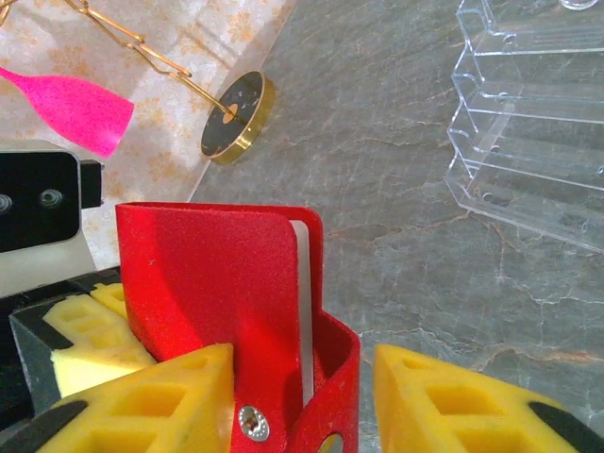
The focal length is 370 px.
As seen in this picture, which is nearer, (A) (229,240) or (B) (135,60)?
(A) (229,240)

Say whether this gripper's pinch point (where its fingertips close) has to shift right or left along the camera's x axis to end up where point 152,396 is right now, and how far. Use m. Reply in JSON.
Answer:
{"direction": "left", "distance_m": 0.030}

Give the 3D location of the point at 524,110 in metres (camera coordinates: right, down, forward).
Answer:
(0.155, -0.080, 0.260)

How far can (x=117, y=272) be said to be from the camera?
0.17 m

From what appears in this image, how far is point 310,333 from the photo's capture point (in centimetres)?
8.8

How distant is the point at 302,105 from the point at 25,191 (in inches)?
14.53

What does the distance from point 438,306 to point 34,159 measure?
0.24 meters

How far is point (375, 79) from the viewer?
388mm

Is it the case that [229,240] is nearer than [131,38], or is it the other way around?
[229,240]

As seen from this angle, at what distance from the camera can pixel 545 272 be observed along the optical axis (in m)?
0.21

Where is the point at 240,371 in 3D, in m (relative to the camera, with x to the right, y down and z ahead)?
(-0.017, 0.038, 0.094)

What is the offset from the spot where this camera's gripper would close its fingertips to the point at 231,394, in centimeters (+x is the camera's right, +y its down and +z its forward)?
(-1.8, 0.5, -0.7)

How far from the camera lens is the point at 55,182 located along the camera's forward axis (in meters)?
0.15

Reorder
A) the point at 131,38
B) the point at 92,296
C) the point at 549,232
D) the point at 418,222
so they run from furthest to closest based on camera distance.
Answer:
1. the point at 131,38
2. the point at 418,222
3. the point at 549,232
4. the point at 92,296

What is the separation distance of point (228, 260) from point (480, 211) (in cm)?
21.5

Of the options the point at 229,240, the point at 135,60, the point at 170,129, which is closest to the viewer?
the point at 229,240

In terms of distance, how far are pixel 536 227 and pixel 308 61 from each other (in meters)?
0.38

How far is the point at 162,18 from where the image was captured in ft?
1.93

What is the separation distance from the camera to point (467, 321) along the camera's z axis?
23.3 centimetres

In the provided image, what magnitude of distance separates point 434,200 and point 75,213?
23.5 centimetres

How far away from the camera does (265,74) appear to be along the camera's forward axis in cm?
58.2

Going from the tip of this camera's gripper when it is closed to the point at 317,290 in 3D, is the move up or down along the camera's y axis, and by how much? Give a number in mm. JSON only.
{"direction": "up", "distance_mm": 19}

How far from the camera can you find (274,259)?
8.5 centimetres

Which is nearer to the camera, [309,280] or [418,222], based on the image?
[309,280]

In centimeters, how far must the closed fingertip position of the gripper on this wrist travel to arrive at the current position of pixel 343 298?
21.8

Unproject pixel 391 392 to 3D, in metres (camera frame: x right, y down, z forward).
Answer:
(0.018, 0.035, 0.077)

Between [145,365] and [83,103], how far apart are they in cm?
43.8
